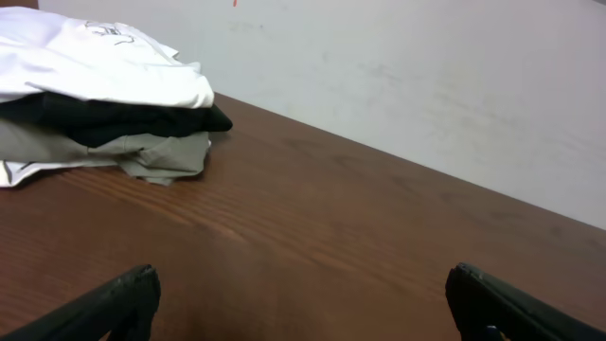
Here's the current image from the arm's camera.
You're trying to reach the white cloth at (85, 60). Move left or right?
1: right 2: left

2

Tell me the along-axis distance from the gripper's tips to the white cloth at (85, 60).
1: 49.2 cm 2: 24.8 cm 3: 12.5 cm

2

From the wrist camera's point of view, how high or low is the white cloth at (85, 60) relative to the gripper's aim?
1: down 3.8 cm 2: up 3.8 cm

2

